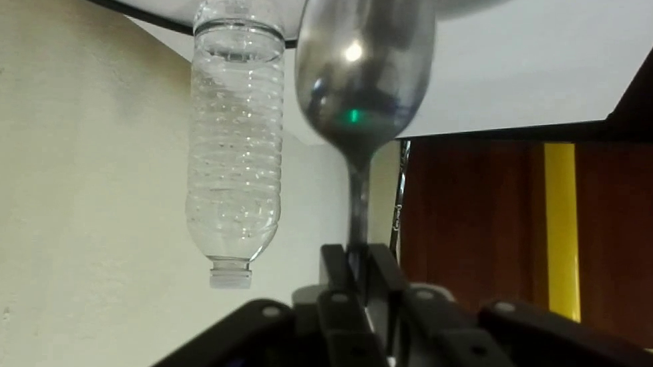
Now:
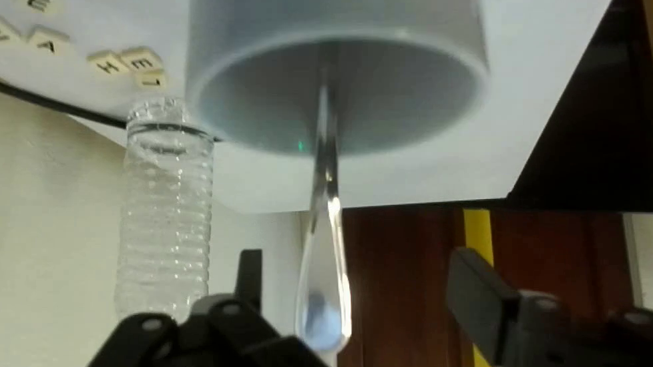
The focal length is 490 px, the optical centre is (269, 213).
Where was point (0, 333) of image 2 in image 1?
[76, 247]
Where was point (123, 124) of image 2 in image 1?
[189, 29]
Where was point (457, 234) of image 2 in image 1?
[534, 172]
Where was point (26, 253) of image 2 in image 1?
[97, 171]
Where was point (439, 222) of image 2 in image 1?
[515, 158]
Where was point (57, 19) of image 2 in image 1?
out of view
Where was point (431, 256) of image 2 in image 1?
[505, 199]
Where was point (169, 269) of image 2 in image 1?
[241, 175]
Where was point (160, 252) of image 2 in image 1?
[231, 157]
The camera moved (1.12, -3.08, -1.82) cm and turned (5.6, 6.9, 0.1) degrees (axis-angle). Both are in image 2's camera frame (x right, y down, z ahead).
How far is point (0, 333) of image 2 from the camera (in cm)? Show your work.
Match in image 1: (76, 247)
Lens distortion: small
With the camera's turn undone = (76, 247) rotated by (-5.6, -6.9, -0.1) degrees = (1, 300)
Shift in y = 300 - 333 = -33 px
Pixels from centre = 300 - 213 = 87 px
Depth = (focal length × move down - pixels from centre × move ahead) / shift = (490 × (-3.08) - 87 × (-1.82)) / (-33) = (-1509.2 - (-158.34)) / (-33) = -1350.86 / (-33) = 40.9 cm
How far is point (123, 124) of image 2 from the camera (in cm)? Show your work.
Match in image 1: (189, 29)
Lens distortion: small
With the camera's turn undone = (189, 29) rotated by (-5.6, -6.9, -0.1) degrees = (130, 78)
Shift in y = 78 - 124 = -46 px
Pixels from centre = 78 - 213 = -135 px
Depth = (focal length × move down - pixels from centre × move ahead) / shift = (490 × (-3.08) - (-135) × (-1.82)) / (-46) = (-1509.2 - 245.7) / (-46) = -1754.9 / (-46) = 38.1 cm
